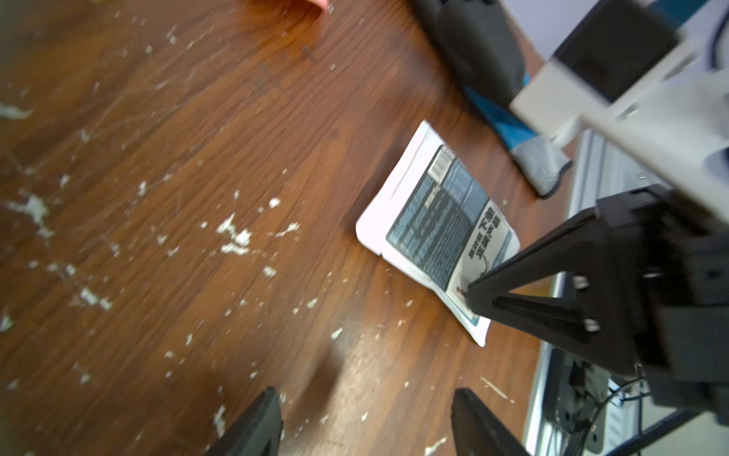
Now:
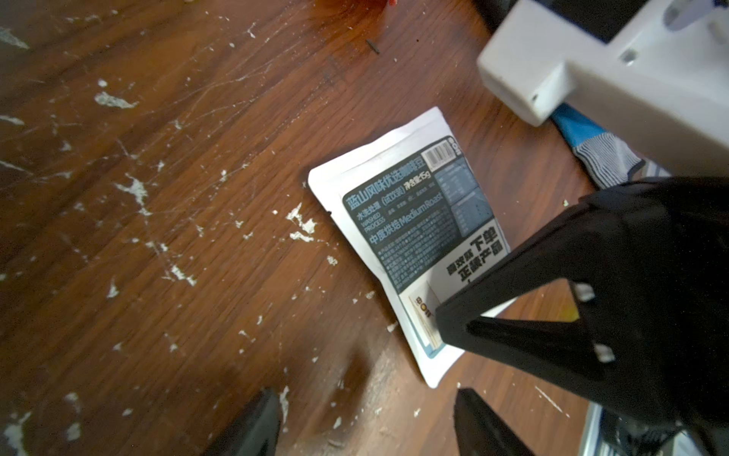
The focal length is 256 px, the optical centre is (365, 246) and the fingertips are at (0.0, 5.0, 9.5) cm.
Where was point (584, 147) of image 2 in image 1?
[519, 149]
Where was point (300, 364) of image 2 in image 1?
[237, 381]
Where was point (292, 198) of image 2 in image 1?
[224, 210]
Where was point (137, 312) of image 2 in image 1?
[38, 344]
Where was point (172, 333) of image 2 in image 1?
[84, 362]
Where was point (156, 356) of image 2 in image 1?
[63, 391]
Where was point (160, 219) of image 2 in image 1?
[65, 239]
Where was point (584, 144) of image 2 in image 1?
[519, 147]
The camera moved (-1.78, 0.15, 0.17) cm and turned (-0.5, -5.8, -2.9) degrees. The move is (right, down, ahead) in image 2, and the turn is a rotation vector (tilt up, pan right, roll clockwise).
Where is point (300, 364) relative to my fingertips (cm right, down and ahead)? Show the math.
Match in image 1: (237, 381)
Lens distortion: small
With the camera's turn undone = (237, 381) rotated by (0.5, 5.8, 2.9) degrees = (262, 367)
Shift in x = 262 - 300 = -38 px
Pixels from centre = 262 - 365 = -103 px
Depth = (focal length * move right - pixels from centre * move ahead) / shift = (256 * (-1.78) - (-103) * 0.17) / (-38) = (-455.68 - (-17.51)) / (-38) = -438.17 / (-38) = 11.5 cm
Right of the camera ~ -2.9 cm
Down from the camera ~ 4.9 cm
From the fingertips = (right, down, depth) - fingertips = (-2.9, 4.9, 11.5) - (0.0, 5.0, 9.5) = (-2.9, -0.1, 2.0) cm
If I closed now, would that point be between the fingertips? no
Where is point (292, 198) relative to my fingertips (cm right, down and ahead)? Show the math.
Match in image 1: (224, 210)
Lens distortion: small
With the camera's turn undone = (224, 210) rotated by (0.5, 5.8, 2.9) degrees = (258, 203)
Shift in x = 258 - 292 = -34 px
Pixels from centre = 258 - 365 = -107 px
Depth = (focal length * move right - pixels from centre * move ahead) / shift = (256 * (-1.78) - (-107) * 0.17) / (-34) = (-455.68 - (-18.19)) / (-34) = -437.49 / (-34) = 12.9 cm
Right of the camera = (x - centre x) * depth / focal length = (292 - 365) * 12.9 / 256 = -3.7 cm
Down from the camera = (y - centre y) * depth / focal length = (198 - 246) * 12.9 / 256 = -2.4 cm
From the fingertips = (right, down, depth) - fingertips = (-3.7, -2.4, 12.9) - (0.0, 5.0, 9.5) = (-3.7, -7.4, 3.4) cm
If I closed now, would that point be between the fingertips? no
